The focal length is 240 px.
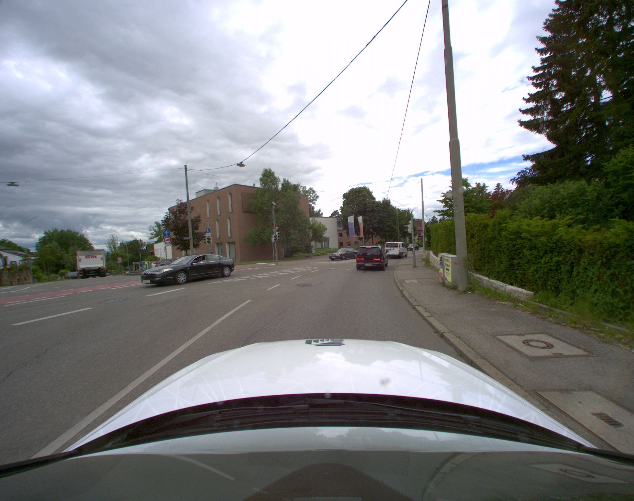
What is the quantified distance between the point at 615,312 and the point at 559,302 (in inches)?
30.3

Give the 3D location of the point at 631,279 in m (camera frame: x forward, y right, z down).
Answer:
(3.79, 4.96, 0.48)

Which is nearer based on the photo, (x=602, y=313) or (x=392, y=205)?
(x=602, y=313)

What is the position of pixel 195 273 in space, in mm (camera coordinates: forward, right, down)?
(12477, -6627, 1282)

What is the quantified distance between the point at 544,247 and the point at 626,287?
178 centimetres

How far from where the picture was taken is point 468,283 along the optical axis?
706cm

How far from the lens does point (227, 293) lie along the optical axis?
8.71 m

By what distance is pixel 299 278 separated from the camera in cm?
1268

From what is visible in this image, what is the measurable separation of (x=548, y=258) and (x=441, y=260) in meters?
3.48

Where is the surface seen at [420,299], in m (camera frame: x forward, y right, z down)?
(6.68, 2.80, 1.40)

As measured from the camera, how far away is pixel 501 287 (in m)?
6.66

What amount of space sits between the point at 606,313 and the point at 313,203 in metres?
68.7

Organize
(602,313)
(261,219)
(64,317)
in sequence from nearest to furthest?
1. (602,313)
2. (64,317)
3. (261,219)

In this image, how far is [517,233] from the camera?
21.5 ft

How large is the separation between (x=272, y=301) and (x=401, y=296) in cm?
412

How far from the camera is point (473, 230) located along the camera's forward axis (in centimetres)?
921

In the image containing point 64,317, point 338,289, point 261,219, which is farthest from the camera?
point 261,219

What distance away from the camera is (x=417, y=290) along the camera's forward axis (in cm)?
805

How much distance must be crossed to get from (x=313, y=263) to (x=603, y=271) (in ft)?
63.0

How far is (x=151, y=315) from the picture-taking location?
5.81 meters

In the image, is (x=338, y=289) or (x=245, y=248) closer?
(x=338, y=289)

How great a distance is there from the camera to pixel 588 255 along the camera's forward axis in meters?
4.59
